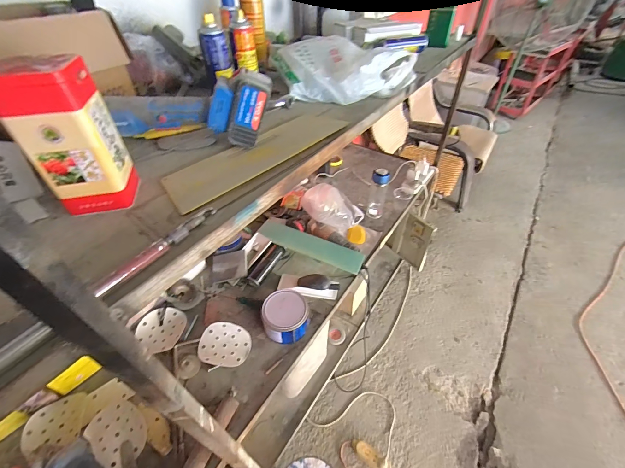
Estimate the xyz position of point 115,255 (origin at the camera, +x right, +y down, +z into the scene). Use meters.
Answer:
(-0.234, 0.025, 0.345)

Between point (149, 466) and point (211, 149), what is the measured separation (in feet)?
2.308

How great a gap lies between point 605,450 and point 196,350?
1638 mm

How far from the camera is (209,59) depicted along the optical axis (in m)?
0.569

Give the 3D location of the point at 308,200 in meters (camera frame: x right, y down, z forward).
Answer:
(-0.016, -0.140, 1.202)

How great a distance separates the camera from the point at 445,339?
1534 mm

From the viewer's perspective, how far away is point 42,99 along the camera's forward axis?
29.6cm

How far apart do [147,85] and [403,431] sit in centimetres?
153.4

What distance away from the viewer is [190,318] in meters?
0.899

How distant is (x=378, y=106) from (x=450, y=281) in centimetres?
145.5

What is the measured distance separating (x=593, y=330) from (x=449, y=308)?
0.713 m

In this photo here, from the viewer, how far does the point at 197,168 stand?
0.471 m

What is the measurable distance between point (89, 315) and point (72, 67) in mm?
263

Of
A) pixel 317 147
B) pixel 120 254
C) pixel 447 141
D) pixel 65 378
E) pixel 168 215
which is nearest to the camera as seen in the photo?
pixel 120 254

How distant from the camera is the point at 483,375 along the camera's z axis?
4.615 feet

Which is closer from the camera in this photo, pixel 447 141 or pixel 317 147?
pixel 317 147

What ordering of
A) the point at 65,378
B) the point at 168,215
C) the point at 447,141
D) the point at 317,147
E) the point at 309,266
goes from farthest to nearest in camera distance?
the point at 447,141, the point at 309,266, the point at 65,378, the point at 317,147, the point at 168,215

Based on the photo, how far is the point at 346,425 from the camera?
4.161 ft

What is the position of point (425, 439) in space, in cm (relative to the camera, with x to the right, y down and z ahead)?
(47.9, 87.0, 123.2)

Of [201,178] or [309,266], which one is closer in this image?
[201,178]

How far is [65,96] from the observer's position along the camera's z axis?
305 millimetres

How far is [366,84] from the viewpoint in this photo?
2.150ft

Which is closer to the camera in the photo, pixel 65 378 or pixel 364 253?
pixel 65 378
